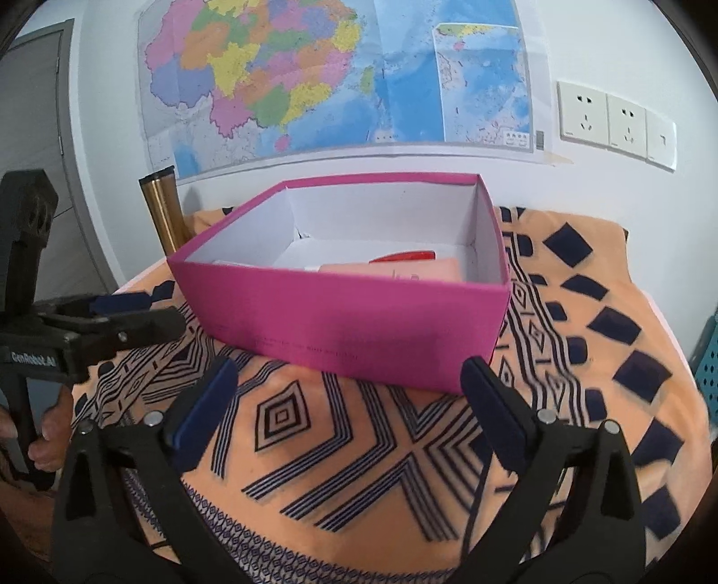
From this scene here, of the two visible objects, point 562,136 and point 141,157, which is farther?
point 141,157

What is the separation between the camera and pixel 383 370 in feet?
0.656

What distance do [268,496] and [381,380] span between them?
12.4cm

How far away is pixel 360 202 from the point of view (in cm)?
38.1

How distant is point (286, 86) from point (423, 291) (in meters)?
0.427

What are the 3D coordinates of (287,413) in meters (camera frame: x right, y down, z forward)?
(-0.048, 0.103, 0.197)

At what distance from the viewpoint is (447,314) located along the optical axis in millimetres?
149

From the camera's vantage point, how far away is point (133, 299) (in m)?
0.179

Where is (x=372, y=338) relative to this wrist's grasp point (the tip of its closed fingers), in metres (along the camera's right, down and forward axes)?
(0.015, 0.001, 0.054)

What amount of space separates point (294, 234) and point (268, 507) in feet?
1.280

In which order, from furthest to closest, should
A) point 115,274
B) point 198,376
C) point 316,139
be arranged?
point 115,274 → point 316,139 → point 198,376

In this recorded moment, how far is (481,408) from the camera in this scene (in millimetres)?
82

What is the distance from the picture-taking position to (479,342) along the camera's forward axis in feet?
0.501

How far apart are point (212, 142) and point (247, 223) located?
30.6 cm

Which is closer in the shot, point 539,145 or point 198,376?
point 198,376

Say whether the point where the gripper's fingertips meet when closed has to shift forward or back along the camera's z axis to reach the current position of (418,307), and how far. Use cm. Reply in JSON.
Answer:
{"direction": "forward", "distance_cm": 2.4}

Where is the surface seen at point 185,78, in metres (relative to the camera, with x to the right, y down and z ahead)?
(-0.367, -0.459, 0.413)

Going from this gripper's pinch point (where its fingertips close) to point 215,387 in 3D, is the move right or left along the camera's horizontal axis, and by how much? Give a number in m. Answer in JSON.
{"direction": "left", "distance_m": 0.048}

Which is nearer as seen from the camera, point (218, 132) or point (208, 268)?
point (208, 268)

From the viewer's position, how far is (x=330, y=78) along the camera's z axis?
1.117 feet

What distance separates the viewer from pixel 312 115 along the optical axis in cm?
38.5

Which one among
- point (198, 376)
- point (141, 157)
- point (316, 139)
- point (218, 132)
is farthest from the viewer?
point (141, 157)

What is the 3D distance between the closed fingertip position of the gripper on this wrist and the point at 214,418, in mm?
70

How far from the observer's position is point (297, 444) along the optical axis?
173mm

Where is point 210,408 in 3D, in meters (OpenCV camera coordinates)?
(-0.047, 0.043, 0.079)

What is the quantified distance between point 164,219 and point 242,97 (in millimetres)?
290

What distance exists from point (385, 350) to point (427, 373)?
0.118 ft
